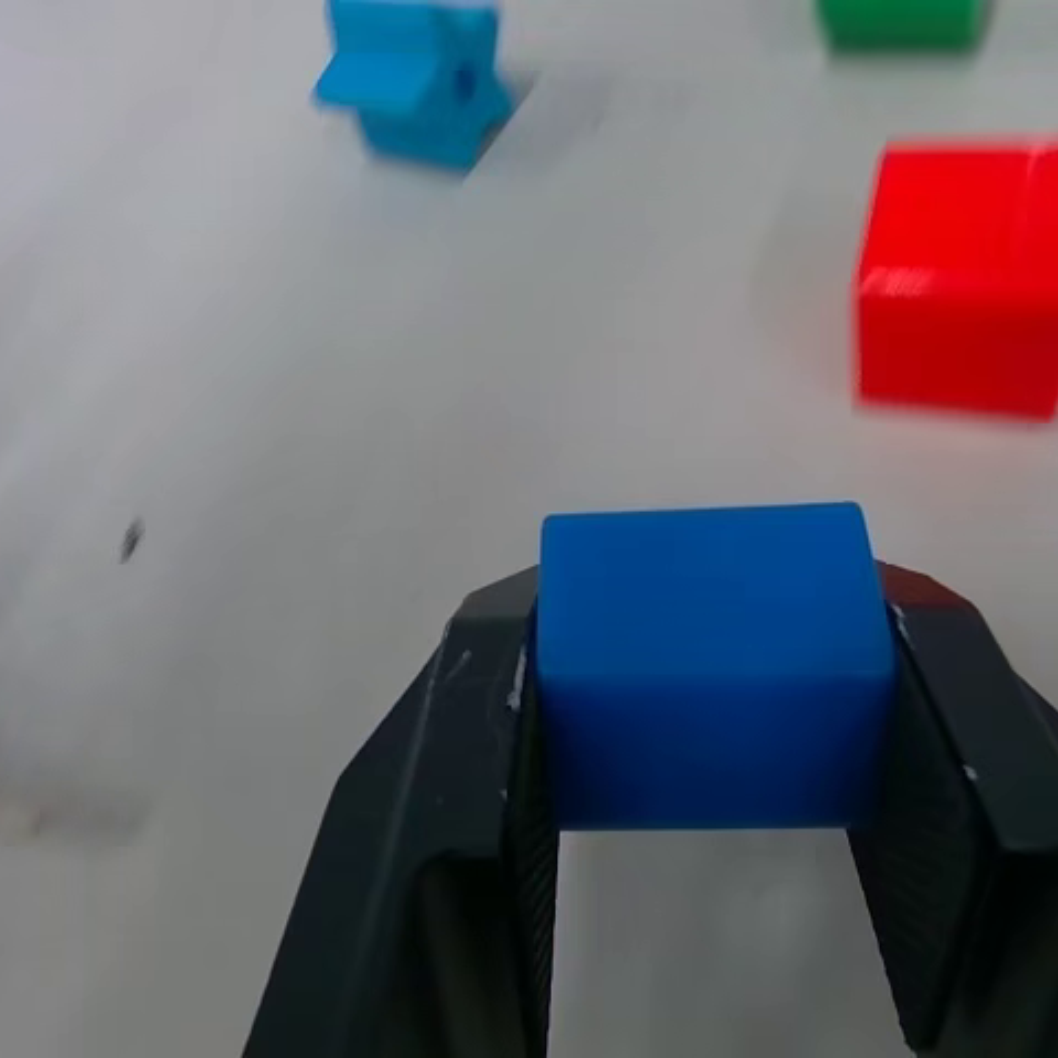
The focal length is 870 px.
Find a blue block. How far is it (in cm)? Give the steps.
Pixel: (708, 664)
Opposite edges: (539, 676), (891, 662)
Size in pixels = sqrt((891 - 539)^2 + (676 - 662)^2) = 352 px
Real size: about 2.9 cm
Depth = focal length * real size / size in pixels = 870 * 2.9 / 352 = 7.2 cm
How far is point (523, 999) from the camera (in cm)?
6.4
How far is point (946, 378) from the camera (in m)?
0.129
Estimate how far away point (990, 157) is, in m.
0.126
